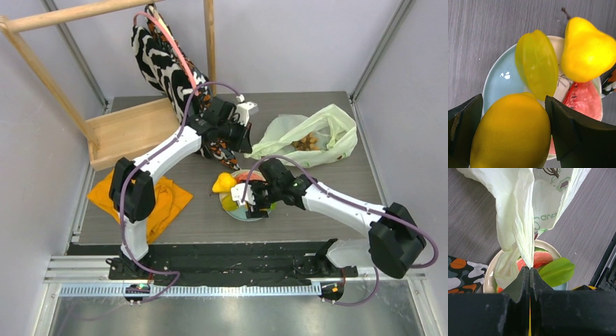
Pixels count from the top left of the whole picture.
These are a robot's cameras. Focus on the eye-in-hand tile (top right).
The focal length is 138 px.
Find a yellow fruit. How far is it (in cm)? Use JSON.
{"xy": [510, 143], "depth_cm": 8.5}
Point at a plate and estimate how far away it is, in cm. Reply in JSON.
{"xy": [498, 88], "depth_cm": 20.8}
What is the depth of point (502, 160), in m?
0.081
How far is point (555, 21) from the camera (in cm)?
22.5
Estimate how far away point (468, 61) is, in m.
0.204
